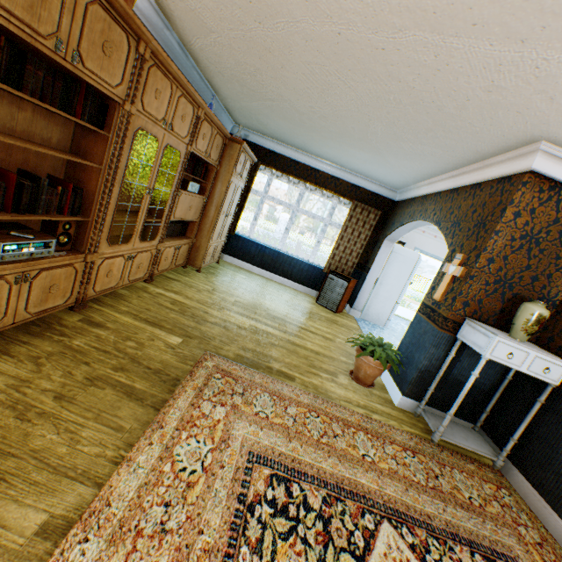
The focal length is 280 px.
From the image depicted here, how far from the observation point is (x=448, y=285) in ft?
11.3

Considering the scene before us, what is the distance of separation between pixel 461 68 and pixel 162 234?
374 centimetres

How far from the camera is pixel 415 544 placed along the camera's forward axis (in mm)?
1805

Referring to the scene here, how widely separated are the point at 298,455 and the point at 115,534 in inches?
48.3

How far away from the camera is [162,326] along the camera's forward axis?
126 inches

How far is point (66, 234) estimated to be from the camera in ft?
8.24

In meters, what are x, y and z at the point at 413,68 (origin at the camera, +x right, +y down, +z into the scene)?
(1.14, -1.84, 2.42)

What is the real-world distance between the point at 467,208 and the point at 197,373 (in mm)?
3875

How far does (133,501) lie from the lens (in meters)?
1.43

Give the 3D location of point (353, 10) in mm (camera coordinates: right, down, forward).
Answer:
(537, -2001, 2082)

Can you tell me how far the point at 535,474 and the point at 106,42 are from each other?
17.1ft

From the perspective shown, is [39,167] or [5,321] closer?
[5,321]

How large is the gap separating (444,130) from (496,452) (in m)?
3.69

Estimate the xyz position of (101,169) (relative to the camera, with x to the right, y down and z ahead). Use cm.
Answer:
(-161, -100, 252)

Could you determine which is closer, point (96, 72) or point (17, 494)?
point (17, 494)

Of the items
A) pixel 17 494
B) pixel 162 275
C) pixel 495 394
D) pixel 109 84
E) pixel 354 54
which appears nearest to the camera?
pixel 17 494

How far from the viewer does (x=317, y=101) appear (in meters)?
3.78

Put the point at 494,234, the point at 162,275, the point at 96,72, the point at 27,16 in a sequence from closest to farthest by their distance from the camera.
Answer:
the point at 27,16 < the point at 96,72 < the point at 494,234 < the point at 162,275

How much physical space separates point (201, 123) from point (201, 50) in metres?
0.86

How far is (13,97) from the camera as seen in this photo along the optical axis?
6.31 feet

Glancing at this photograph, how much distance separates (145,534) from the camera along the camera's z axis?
4.35 ft

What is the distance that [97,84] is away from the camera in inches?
82.4

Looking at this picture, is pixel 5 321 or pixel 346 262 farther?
pixel 346 262
